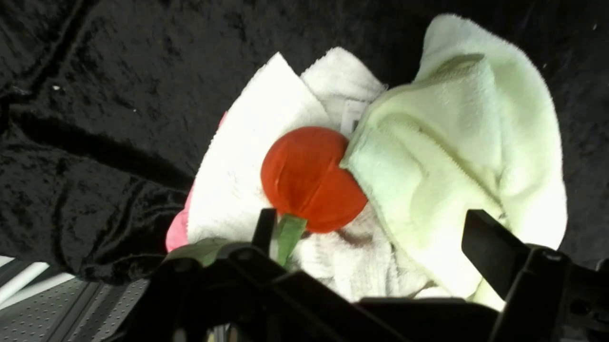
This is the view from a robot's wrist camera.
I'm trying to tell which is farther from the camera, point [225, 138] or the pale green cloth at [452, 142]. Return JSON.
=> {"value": "point [225, 138]"}
